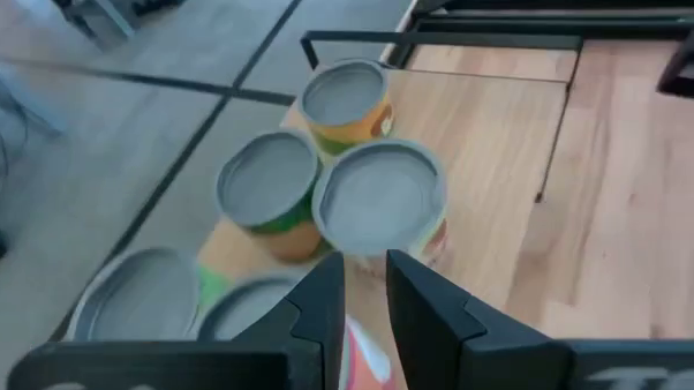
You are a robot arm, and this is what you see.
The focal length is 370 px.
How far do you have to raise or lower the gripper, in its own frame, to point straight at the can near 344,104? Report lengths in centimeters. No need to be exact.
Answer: 3 up
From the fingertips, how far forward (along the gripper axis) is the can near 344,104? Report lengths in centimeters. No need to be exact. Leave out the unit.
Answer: 16
